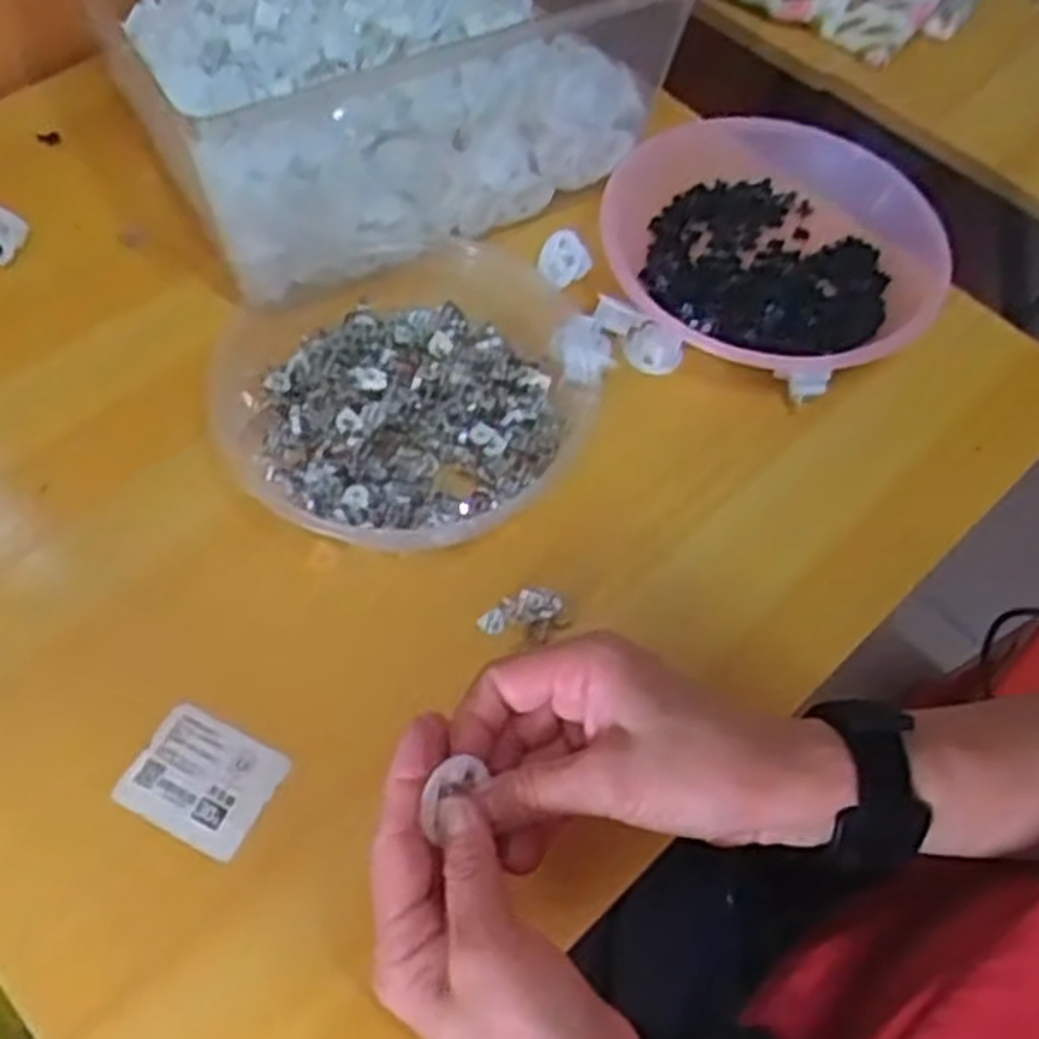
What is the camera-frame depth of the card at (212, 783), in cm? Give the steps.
Edge pixels: (143, 749), (259, 817)
True span across the view ≈ 5.7 cm
Span in pixels = sqrt((259 - 143)^2 + (817 - 749)^2) = 134 px
Focal length ≈ 1080 px
Depth = focal length * true span / span in pixels = 1080 * 5.7 / 134 = 45.9 cm
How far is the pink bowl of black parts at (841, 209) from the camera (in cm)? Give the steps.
Edge pixels: (602, 249), (951, 249)
True span across the view ≈ 20.2 cm
Span in pixels = 951 - 602 = 349 px
Depth = focal length * true span / span in pixels = 1080 * 20.2 / 349 = 62.5 cm
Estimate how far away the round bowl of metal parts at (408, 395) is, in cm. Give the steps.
Edge pixels: (208, 390), (601, 390)
True span across the view ≈ 20.2 cm
Span in pixels = 601 - 208 = 393 px
Depth = focal length * true span / span in pixels = 1080 * 20.2 / 393 = 55.5 cm
